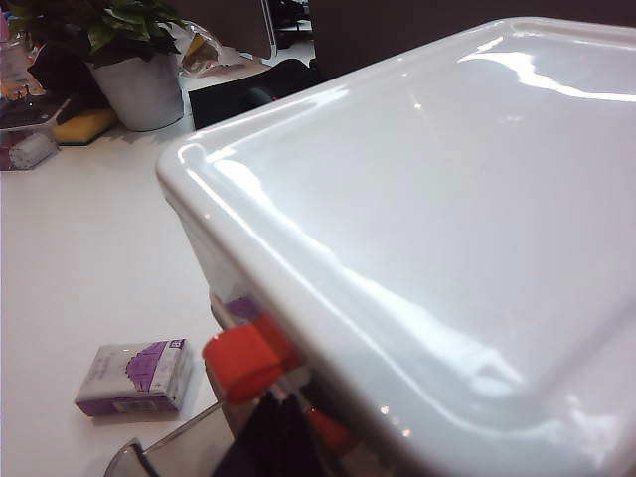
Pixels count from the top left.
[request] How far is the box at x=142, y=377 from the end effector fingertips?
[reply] 287 millimeters
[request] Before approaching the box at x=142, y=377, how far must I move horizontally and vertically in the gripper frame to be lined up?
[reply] left by 132 millimeters, then down by 188 millimeters
